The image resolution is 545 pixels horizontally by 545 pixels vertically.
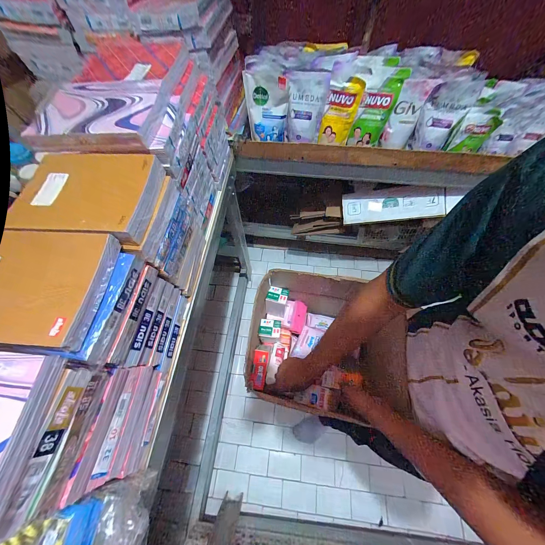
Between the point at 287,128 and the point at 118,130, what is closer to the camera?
the point at 118,130

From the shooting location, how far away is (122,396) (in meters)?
0.37

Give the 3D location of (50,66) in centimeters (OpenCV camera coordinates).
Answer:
(-64.1, -59.4, 66.9)

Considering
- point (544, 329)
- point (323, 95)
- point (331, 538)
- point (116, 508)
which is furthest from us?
point (331, 538)

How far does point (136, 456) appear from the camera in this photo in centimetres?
40.0

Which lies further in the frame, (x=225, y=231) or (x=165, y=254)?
(x=225, y=231)

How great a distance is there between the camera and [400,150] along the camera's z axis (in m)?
0.75

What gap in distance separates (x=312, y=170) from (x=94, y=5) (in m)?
0.70

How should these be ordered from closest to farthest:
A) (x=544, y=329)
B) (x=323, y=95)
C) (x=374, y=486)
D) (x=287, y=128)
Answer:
(x=544, y=329) < (x=323, y=95) < (x=287, y=128) < (x=374, y=486)

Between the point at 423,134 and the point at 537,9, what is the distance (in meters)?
0.50

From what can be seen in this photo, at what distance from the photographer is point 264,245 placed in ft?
4.98

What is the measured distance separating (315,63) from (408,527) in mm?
1684

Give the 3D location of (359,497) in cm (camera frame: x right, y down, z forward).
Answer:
(36.7, 94.9, 97.9)

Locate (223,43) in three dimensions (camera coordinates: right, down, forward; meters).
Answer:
(-0.142, -0.666, 0.675)

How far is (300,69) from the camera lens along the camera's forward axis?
2.155 ft

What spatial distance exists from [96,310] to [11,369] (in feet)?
0.33

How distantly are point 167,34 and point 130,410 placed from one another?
828mm

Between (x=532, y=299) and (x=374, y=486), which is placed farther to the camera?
(x=374, y=486)

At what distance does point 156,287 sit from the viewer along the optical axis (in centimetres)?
44.0

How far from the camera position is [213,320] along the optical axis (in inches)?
52.24

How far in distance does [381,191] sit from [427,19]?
556mm

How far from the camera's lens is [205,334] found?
4.220 feet

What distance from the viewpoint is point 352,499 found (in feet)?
3.21
